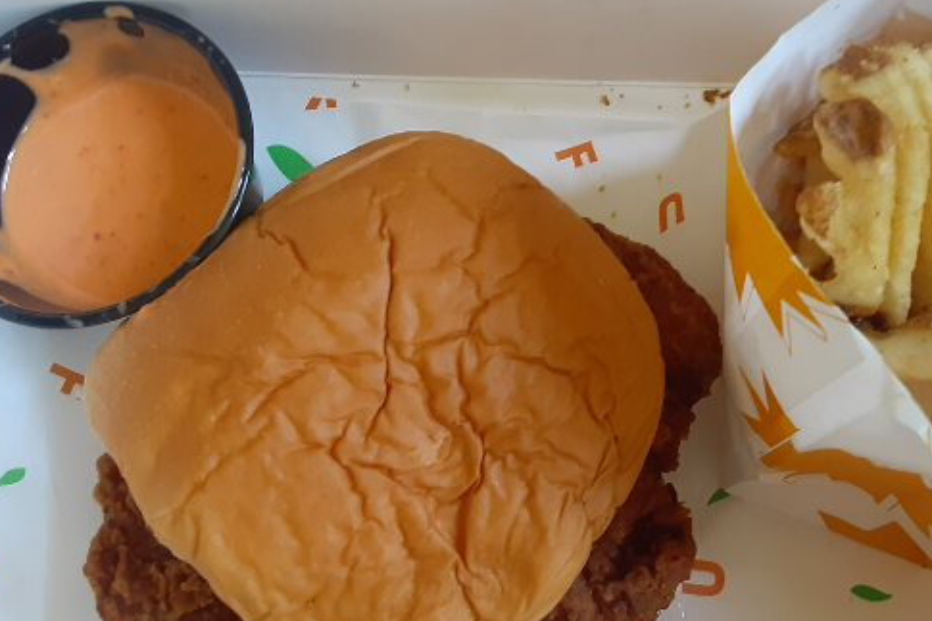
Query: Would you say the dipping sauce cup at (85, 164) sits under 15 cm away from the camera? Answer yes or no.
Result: no
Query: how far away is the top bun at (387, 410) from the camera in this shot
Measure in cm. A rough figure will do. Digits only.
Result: 18
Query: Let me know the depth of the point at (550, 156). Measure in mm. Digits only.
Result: 253
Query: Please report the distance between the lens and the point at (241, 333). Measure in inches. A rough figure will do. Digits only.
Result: 7
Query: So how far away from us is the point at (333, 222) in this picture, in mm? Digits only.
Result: 187
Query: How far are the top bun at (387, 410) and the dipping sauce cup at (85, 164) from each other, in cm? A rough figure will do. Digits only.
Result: 10
